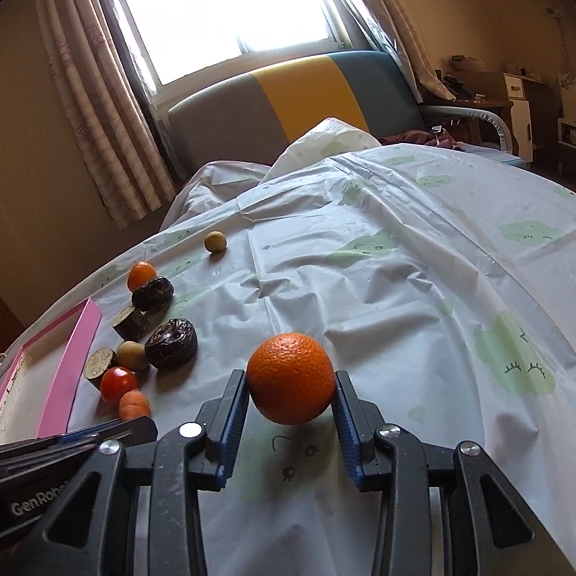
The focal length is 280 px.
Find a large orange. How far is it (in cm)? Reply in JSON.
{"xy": [291, 380], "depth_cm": 9.9}
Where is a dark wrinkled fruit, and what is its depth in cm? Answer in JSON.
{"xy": [172, 345], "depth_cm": 17.6}
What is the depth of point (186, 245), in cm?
35.4
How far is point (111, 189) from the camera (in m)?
0.89
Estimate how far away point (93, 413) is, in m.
0.18
